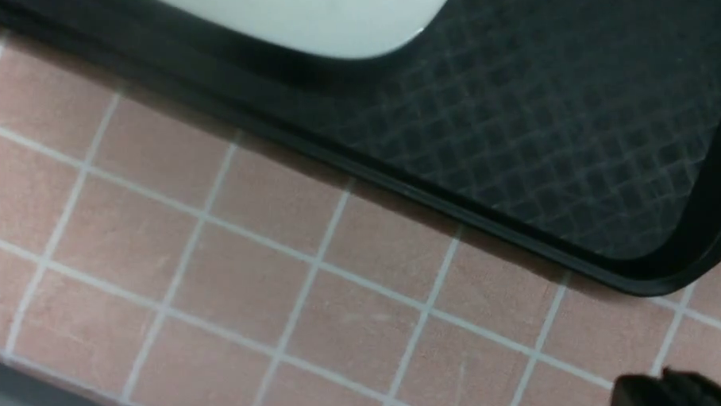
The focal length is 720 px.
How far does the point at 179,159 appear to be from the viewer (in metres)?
0.298

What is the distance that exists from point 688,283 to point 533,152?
0.276ft

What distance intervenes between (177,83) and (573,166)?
165 millimetres

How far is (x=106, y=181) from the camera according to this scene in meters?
0.297

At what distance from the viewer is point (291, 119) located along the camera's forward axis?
29.6 cm

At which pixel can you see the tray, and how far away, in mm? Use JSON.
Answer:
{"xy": [549, 102], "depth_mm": 299}

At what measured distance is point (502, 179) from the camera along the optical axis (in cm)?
29.7

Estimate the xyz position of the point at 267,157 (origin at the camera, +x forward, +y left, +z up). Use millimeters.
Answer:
(299, 38, 18)

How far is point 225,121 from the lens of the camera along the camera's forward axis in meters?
0.295

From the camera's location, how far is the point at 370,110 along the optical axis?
297 mm

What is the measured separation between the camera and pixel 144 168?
0.298 meters

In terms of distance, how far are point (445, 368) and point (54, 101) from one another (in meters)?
0.191

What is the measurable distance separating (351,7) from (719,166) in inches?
6.41

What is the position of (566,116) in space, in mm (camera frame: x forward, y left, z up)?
(298, -86, 36)

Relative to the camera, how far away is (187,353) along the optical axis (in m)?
0.295
